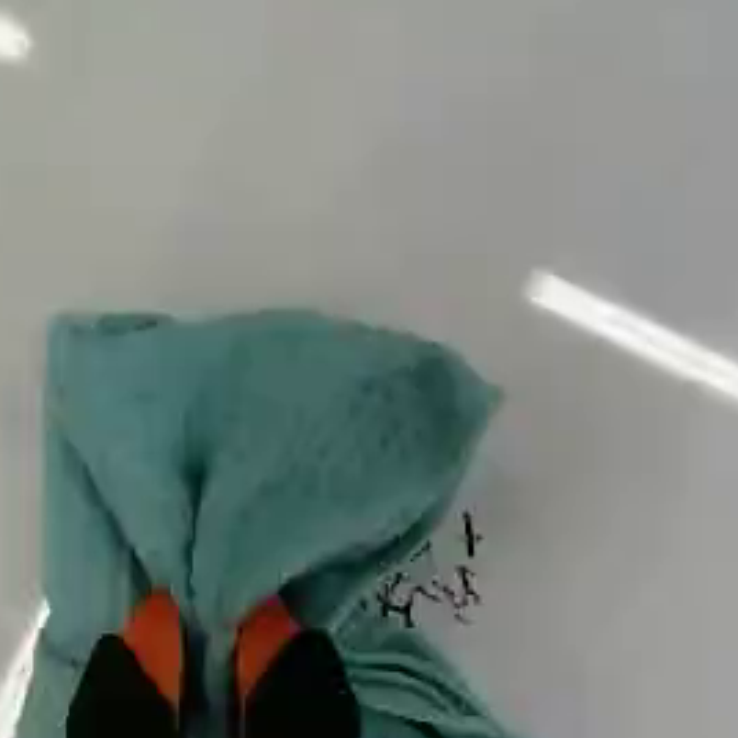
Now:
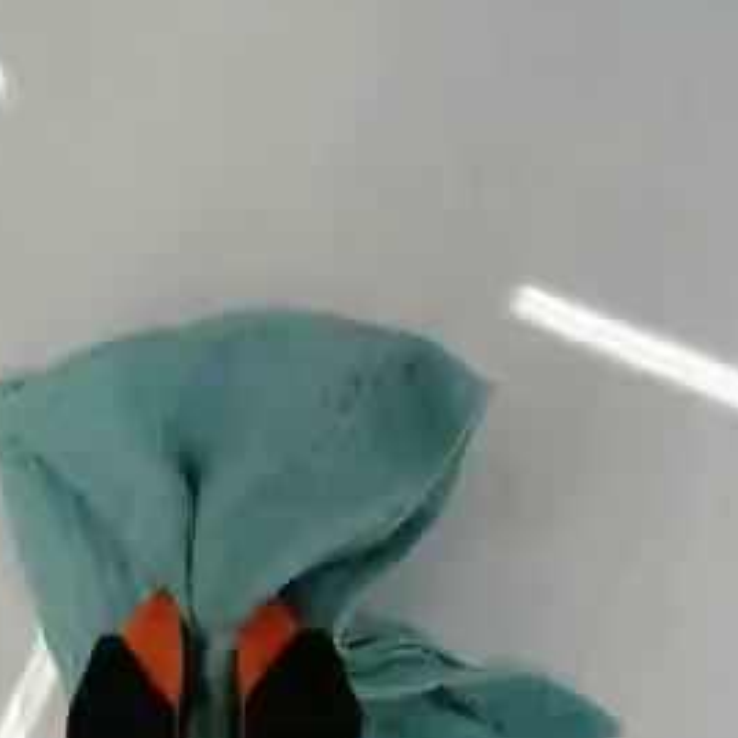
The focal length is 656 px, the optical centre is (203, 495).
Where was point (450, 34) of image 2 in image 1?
out of view
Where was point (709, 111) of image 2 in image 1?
out of view
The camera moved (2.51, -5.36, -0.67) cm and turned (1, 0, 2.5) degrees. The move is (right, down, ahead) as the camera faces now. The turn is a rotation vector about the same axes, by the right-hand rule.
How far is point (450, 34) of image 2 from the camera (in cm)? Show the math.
Same point in image 1: out of view, so can't triangulate
Depth ≈ 20.7 cm
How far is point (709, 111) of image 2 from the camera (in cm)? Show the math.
Same point in image 1: out of view, so can't triangulate
Depth ≈ 20.7 cm
